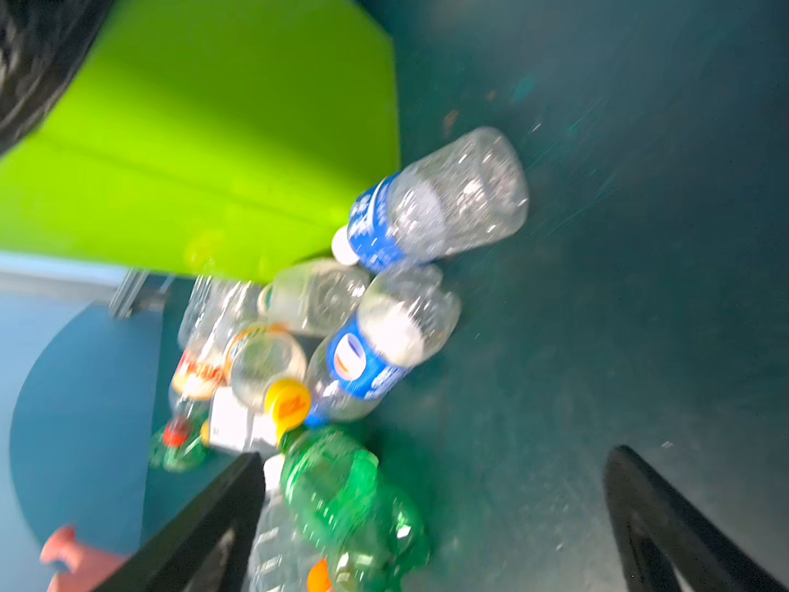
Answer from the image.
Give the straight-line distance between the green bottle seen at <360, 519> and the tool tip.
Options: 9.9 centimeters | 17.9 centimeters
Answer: 17.9 centimeters
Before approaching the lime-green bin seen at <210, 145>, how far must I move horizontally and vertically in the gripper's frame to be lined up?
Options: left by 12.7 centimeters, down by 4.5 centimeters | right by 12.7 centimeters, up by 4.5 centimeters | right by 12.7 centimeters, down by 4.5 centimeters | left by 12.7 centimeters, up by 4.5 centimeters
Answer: left by 12.7 centimeters, up by 4.5 centimeters
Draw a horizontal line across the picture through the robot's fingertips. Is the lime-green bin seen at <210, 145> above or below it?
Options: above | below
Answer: above
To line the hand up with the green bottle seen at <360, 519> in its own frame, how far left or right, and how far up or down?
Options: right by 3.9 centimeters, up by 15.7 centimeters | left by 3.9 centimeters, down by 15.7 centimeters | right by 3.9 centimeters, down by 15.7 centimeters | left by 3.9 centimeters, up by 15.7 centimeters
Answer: left by 3.9 centimeters, down by 15.7 centimeters
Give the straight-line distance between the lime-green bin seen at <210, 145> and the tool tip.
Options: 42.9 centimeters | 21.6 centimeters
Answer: 21.6 centimeters
